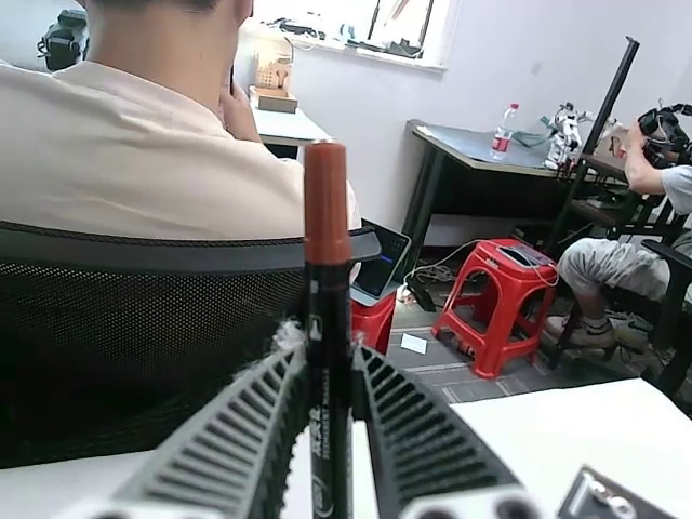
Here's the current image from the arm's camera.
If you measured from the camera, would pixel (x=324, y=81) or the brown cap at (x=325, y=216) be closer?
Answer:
The brown cap at (x=325, y=216).
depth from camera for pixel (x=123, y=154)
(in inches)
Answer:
About 15.6 in.
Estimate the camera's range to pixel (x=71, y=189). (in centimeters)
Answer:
About 38.3 cm.
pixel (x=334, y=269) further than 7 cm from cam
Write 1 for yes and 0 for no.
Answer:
1
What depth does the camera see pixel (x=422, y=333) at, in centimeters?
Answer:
About 198.4 cm.
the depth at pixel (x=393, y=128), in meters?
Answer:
About 2.309 m.
